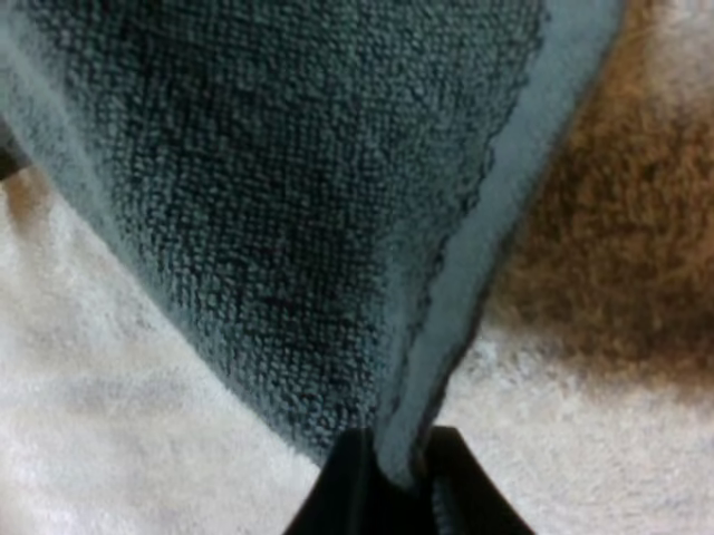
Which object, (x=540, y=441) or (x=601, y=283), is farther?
(x=540, y=441)

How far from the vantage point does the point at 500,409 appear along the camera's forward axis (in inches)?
6.61

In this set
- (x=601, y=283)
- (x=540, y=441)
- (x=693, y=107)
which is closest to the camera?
(x=693, y=107)

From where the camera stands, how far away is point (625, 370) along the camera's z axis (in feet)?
0.472

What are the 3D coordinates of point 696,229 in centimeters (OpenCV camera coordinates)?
(6.0, -0.9, 12.4)

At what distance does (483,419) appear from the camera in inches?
6.80

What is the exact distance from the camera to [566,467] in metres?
0.164

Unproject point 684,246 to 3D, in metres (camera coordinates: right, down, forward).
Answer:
(0.059, -0.006, 0.126)

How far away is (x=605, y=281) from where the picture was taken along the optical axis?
0.138 meters

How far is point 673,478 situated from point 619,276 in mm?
48

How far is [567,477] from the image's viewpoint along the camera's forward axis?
0.165 meters

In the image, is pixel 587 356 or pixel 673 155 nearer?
pixel 673 155

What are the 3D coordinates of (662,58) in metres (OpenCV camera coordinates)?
(0.050, -0.037, 0.115)

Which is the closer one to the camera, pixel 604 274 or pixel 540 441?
pixel 604 274

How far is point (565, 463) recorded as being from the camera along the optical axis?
0.537 feet

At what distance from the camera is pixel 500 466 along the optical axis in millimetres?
176

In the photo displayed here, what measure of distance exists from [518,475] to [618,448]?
0.030m

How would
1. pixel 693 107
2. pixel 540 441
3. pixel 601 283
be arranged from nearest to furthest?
pixel 693 107 → pixel 601 283 → pixel 540 441

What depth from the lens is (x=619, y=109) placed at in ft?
0.399

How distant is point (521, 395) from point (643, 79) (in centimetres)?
7.7

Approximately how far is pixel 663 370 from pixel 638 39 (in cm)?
6.5
